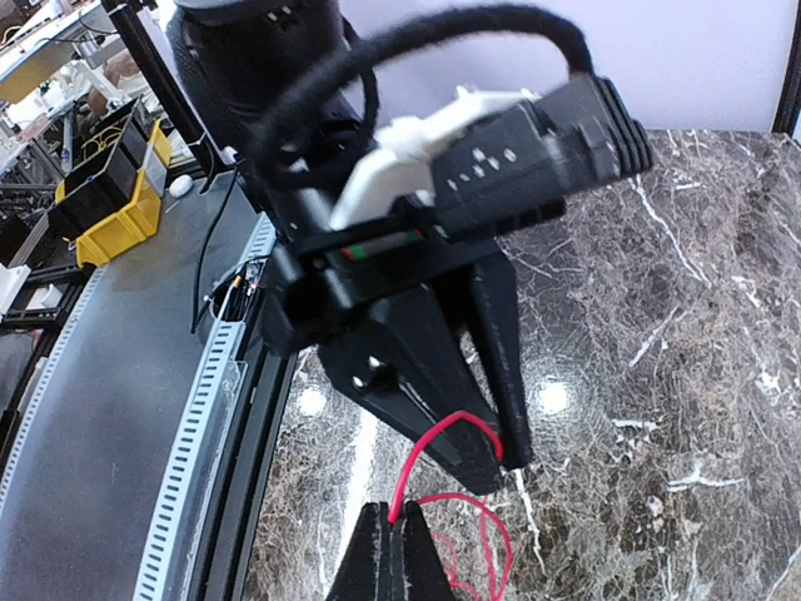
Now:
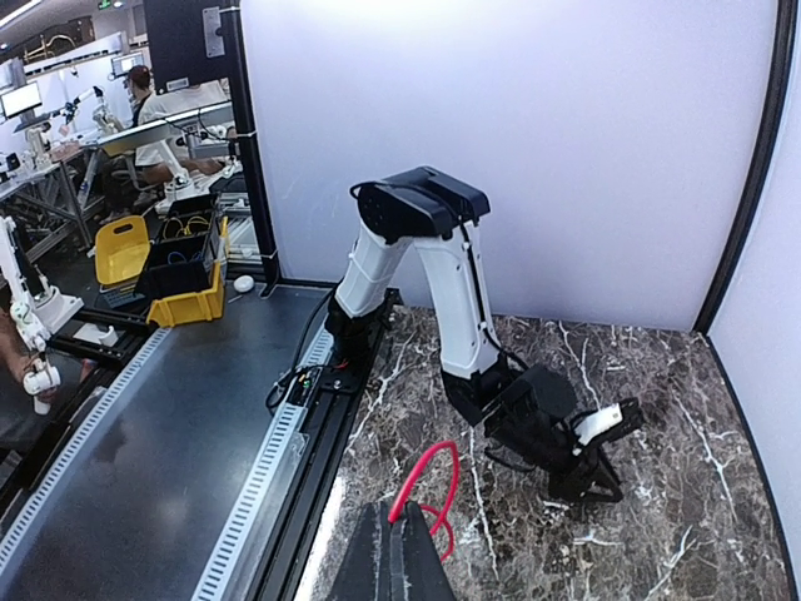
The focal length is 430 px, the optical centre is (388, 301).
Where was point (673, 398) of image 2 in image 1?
[779, 224]
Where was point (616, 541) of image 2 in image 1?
[736, 477]
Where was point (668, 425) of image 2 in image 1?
[782, 265]
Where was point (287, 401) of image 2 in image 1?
[222, 318]
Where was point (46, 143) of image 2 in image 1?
[14, 126]
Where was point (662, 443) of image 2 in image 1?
[780, 296]
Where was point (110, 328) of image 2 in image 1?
[50, 286]
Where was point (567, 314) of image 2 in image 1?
hidden
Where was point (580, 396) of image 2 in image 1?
[645, 232]
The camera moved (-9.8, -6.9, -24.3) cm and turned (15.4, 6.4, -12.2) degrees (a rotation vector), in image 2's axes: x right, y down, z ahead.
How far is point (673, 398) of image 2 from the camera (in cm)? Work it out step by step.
Same point in image 1: (779, 224)
Lens distortion: too large to triangulate
Depth ≈ 64.6 cm
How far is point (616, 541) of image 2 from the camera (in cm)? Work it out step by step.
Same point in image 1: (736, 477)
Lens distortion: too large to triangulate
Depth ≈ 46.1 cm
